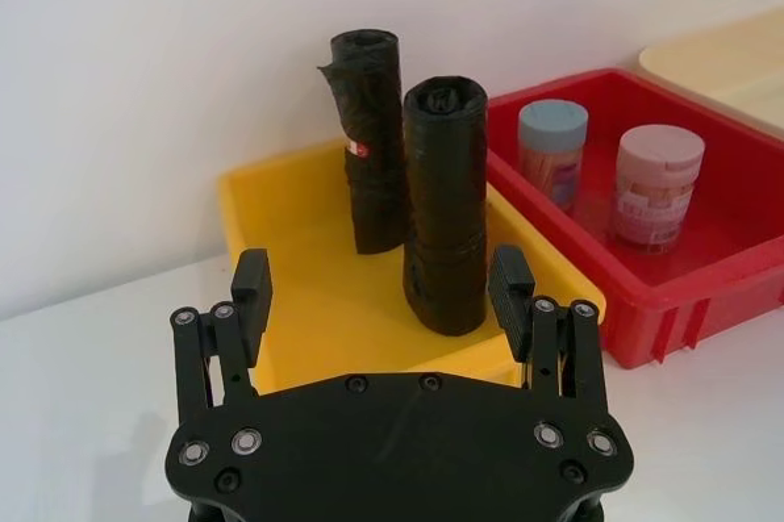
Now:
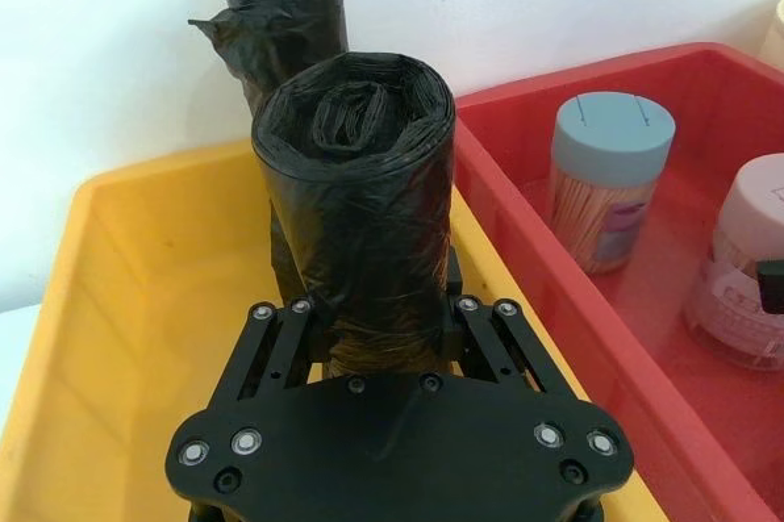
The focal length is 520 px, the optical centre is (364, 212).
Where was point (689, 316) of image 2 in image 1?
[610, 230]
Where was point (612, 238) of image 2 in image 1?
[560, 188]
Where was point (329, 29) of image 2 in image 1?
[394, 69]
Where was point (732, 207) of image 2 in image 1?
[621, 157]
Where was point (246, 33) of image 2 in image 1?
[349, 73]
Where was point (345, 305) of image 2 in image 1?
[437, 186]
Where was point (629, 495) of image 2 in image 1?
[571, 273]
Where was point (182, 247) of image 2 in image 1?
[276, 222]
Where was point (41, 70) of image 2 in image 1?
[205, 102]
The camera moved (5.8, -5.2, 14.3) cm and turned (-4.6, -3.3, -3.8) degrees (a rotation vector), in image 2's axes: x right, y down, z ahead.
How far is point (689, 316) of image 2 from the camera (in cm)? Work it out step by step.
In image 1: (610, 230)
Lens distortion: small
With the camera's turn undone = (610, 230) rotated by (4.6, 3.3, 3.8) degrees = (647, 206)
Disparity in y = 206 - 316 = -110 px
Pixels from centre = 206 - 212 = -6 px
Depth = (focal length * move down - pixels from centre * move ahead) / disparity = (520 * (-5.2) - (-6) * 14.3) / (-110) = (-2704 - (-85.8)) / (-110) = -2618.2 / (-110) = 23.8 cm
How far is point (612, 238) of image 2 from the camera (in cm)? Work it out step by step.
In image 1: (560, 188)
Lens distortion: small
With the camera's turn undone = (560, 188) rotated by (4.6, 3.3, 3.8) degrees = (599, 159)
Disparity in y = 159 - 238 = -79 px
Pixels from centre = 159 - 212 = -53 px
Depth = (focal length * move down - pixels from centre * move ahead) / disparity = (520 * (-5.2) - (-53) * 14.3) / (-79) = (-2704 - (-757.9)) / (-79) = -1946.1 / (-79) = 24.6 cm
